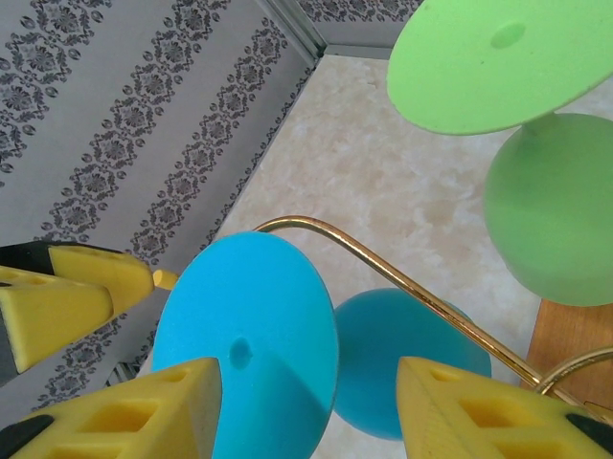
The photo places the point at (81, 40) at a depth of 505 mm.
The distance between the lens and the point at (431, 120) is 112 mm.
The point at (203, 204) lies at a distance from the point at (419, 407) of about 694 mm.
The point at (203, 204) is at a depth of 728 mm.
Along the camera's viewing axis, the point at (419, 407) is 78 mm out.
